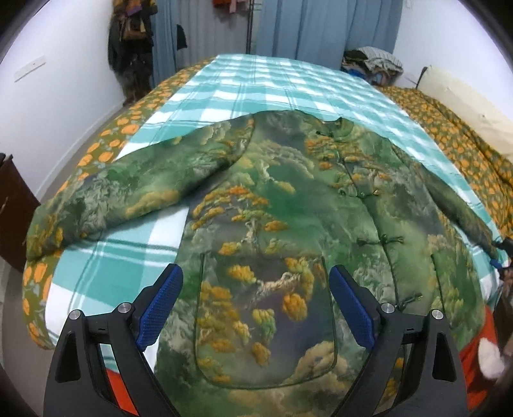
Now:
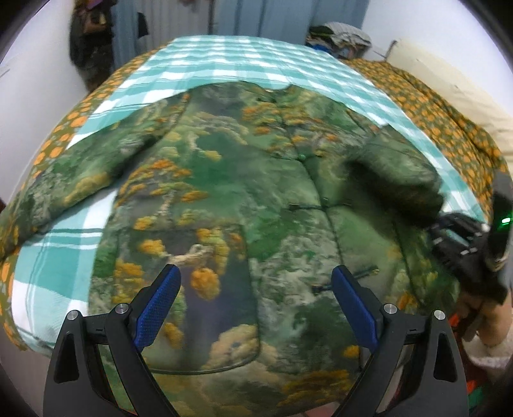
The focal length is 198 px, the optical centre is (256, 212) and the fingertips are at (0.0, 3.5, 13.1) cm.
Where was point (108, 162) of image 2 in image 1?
[180, 180]
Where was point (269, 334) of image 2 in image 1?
[343, 348]
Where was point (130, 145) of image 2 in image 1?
[205, 166]
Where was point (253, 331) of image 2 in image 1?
[332, 346]
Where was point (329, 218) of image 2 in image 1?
[386, 252]
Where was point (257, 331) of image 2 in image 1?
[334, 346]
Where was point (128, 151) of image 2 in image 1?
[203, 173]
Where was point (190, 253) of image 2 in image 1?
[280, 280]
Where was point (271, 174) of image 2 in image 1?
[341, 211]
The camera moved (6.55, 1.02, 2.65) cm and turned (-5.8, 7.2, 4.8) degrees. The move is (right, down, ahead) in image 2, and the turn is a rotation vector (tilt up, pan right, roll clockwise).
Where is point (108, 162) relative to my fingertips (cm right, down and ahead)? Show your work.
Same point in image 1: (180, 180)
Lens distortion: too large to triangulate
Estimated depth ≈ 21.7 cm
Right of the camera ≈ -21.0 cm
Down from the camera ≈ -7.1 cm
Offset = (right, down, depth) - fingertips = (-21.0, -7.1, 21.7) - (0.0, 3.5, 13.1) = (-21.0, -10.6, 8.6) cm
Between the fingers? no
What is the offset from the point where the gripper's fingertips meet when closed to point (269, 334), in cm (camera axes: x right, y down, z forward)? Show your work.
Same point in image 1: (343, 348)
Lens distortion: too large to triangulate
Estimated depth ≈ 14.5 cm
Right of the camera ≈ 1.1 cm
Down from the camera ≈ 10.3 cm
Offset = (right, down, depth) - fingertips = (1.1, 10.3, 14.5) - (0.0, 3.5, 13.1) = (1.1, 6.8, 1.4) cm
Between the fingers? no
